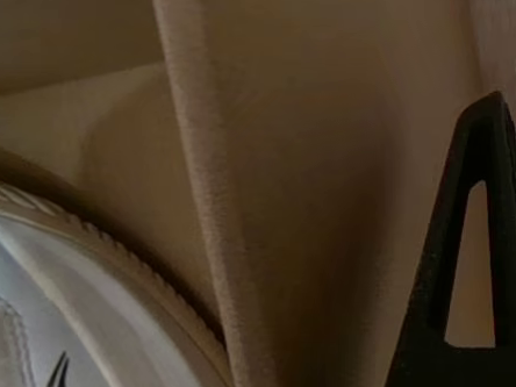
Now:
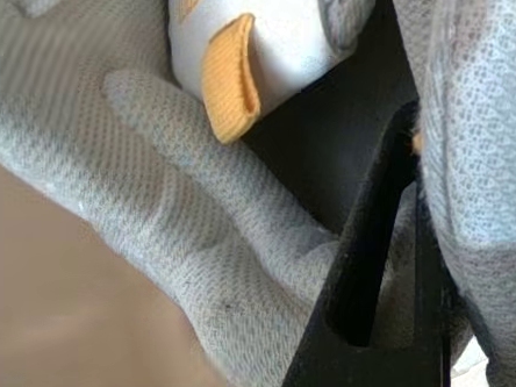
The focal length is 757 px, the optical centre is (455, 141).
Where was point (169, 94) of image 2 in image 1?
out of view
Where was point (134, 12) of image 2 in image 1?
out of view
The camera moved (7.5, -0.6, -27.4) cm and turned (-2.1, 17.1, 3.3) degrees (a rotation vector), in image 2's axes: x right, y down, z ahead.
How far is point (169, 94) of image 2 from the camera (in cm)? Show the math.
In image 1: out of view, so can't triangulate
Depth by eye ~ 15.0 cm
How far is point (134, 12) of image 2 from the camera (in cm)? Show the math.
In image 1: out of view, so can't triangulate
Depth by eye ~ 15.0 cm
